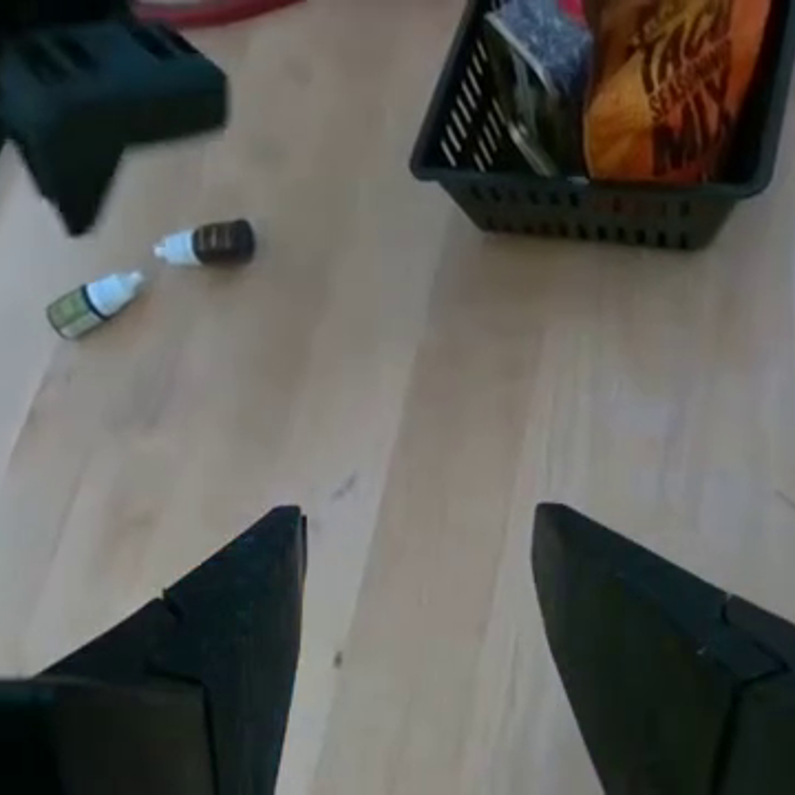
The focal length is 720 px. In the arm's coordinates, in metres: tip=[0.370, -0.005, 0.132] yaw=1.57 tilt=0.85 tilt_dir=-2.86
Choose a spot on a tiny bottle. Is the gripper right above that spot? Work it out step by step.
Tiny bottle: at (93, 301)
Where the gripper would land: (514, 646)
Offset right in the picture ≈ -0.177 m
Offset up in the picture ≈ 0.162 m
Picture right, in the arm's axes = (cos(yaw), sin(yaw)) = (cos(1.57), sin(1.57)) = (0.001, 1.000)
Picture up, in the arm's axes = (-sin(yaw), cos(yaw)) = (-1.000, 0.001)
Move = offset right × picture right + offset up × picture up = -0.177 × (0.001, 1.000) + 0.162 × (-1.000, 0.001) = (-0.162, -0.177) m
Target = tip + move = (0.370, -0.005) + (-0.162, -0.177) = (0.208, -0.182) m
Length of the move = √((-0.162)² + (-0.177)²) = 0.240 m
Lined up (within 0.02 m)? 0.240 ≥ 0.02, so no
